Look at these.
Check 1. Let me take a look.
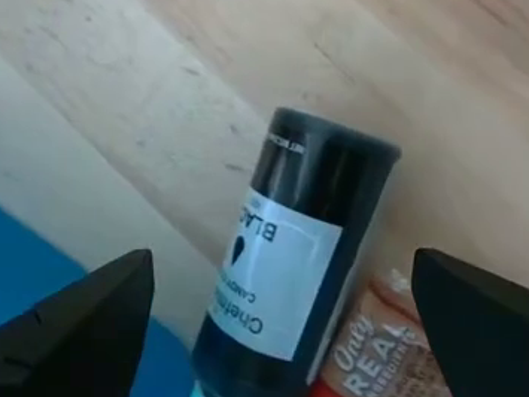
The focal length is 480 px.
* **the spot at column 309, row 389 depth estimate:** 14 cm
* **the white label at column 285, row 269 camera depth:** 12 cm
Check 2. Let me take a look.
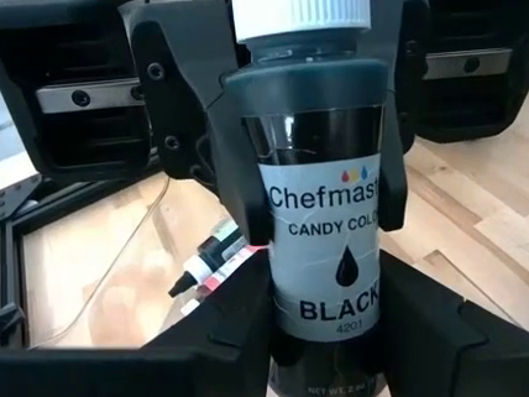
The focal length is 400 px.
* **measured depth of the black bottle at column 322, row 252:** 8 cm
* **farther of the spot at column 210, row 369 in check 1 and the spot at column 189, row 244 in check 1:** the spot at column 189, row 244 in check 1
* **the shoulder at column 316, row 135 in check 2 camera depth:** 7 cm
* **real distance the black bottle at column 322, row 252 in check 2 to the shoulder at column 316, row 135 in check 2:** 2 cm
